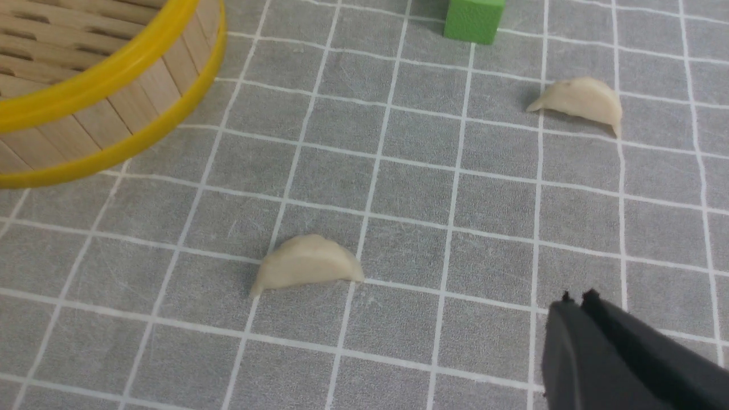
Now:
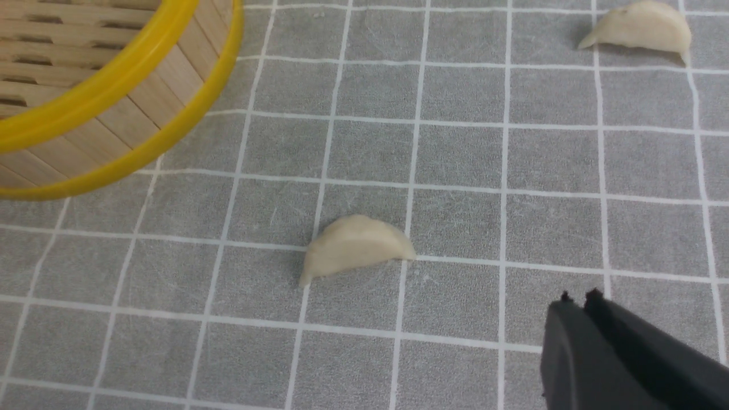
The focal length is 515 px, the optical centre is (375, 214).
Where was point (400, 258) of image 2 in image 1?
[348, 279]
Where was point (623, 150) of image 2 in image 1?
[557, 204]
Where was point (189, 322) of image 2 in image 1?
[135, 321]
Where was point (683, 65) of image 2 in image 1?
[614, 136]
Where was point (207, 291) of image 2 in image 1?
[157, 293]
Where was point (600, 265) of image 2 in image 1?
[528, 303]
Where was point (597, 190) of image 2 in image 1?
[531, 236]
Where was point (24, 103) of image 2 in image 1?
[1, 93]
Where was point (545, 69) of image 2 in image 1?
[496, 125]
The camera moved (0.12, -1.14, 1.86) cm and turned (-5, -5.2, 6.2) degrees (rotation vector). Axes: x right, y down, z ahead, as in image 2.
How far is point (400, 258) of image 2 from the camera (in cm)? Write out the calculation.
Same point in image 1: (348, 279)
Lens distortion: small
With the camera's turn undone = (348, 279) rotated by (5, 5.2, -6.2) degrees = (399, 234)
Parallax in y = 234 - 258 = -24 px
Pixels from centre = 234 - 214 = 20 px
Depth = (focal length * move down - pixels from centre * move ahead) / parallax = (515 * (-1.14) - 20 * 1.86) / (-24) = (-587.1 - 37.2) / (-24) = -624.3 / (-24) = 26.0 cm
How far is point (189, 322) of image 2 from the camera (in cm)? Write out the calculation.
Same point in image 1: (135, 321)
Lens distortion: small
With the camera's turn undone = (135, 321) rotated by (5, 5.2, -6.2) degrees = (203, 293)
Parallax in y = 293 - 322 = -29 px
Pixels from centre = 293 - 214 = 79 px
Depth = (focal length * move down - pixels from centre * move ahead) / parallax = (515 * (-1.14) - 79 * 1.86) / (-29) = (-587.1 - 146.94) / (-29) = -734.04 / (-29) = 25.3 cm
